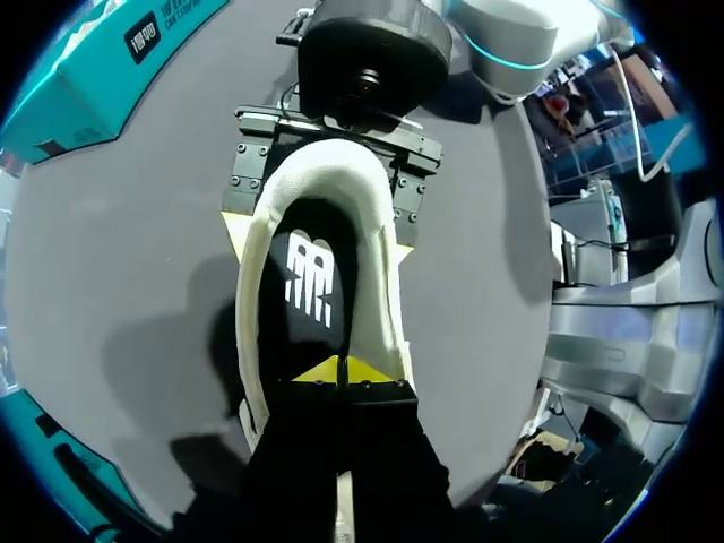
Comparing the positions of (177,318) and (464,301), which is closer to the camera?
(177,318)

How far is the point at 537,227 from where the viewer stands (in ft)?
0.91

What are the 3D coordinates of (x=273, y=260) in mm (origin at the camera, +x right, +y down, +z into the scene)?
(-49, -6, 140)

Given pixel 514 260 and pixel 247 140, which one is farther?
pixel 514 260

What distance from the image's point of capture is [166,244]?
0.504ft

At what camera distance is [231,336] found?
166mm

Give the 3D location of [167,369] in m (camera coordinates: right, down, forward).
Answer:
(-0.159, 0.084, 0.146)

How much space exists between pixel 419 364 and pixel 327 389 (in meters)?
0.15

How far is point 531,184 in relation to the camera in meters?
0.28

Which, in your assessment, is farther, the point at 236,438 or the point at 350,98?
the point at 236,438

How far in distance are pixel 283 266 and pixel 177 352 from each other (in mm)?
126

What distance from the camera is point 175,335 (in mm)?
152

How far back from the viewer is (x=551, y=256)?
28.8 centimetres

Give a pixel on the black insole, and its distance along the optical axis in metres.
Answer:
[307, 289], 0.146 metres

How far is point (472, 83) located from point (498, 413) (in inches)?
20.08

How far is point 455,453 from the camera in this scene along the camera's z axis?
0.22 metres

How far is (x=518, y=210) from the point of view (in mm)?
265

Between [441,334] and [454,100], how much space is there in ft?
1.00
